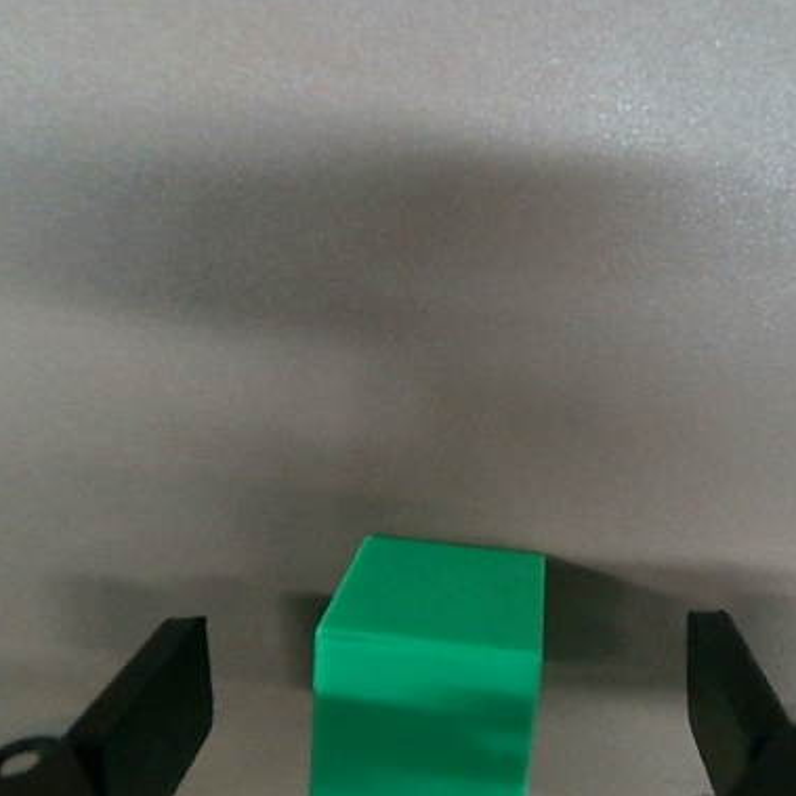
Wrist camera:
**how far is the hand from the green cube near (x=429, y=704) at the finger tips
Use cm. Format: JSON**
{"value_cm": 4.0}

